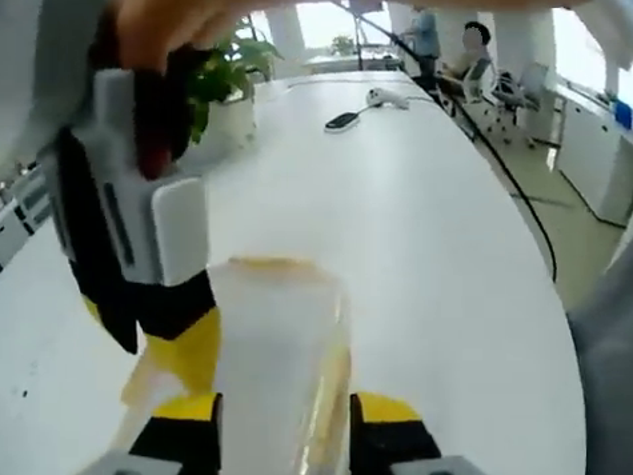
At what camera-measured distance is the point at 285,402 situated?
6.93 inches

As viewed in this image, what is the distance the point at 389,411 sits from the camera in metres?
0.08

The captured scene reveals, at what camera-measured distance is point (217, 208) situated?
1.309ft

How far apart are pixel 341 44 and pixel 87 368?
4.10 m

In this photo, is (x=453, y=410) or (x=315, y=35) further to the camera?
(x=315, y=35)

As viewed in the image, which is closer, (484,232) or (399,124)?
(484,232)

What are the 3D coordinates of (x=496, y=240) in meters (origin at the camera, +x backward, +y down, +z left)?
(-0.274, -0.001, -0.207)

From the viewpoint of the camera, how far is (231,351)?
214 millimetres

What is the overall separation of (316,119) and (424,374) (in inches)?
25.76

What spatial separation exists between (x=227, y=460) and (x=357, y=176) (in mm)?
385

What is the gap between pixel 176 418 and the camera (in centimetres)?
6.4

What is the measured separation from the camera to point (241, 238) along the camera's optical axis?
1.095ft

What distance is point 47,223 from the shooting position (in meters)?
0.58

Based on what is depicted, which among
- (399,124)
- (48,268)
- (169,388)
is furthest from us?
(399,124)

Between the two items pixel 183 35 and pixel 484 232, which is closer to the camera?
pixel 183 35

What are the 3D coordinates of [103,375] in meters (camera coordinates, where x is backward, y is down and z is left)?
(-0.194, 0.134, 0.210)

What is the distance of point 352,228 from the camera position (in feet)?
1.04

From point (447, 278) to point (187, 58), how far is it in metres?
0.26

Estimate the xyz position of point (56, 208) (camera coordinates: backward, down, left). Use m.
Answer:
(-0.086, -0.017, 0.116)

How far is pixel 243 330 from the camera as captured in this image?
0.23 m

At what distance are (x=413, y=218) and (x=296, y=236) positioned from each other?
0.14m

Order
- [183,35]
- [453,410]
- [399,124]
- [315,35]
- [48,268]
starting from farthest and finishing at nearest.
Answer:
[315,35] → [399,124] → [48,268] → [453,410] → [183,35]

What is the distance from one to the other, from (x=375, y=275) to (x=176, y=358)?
20.3 cm
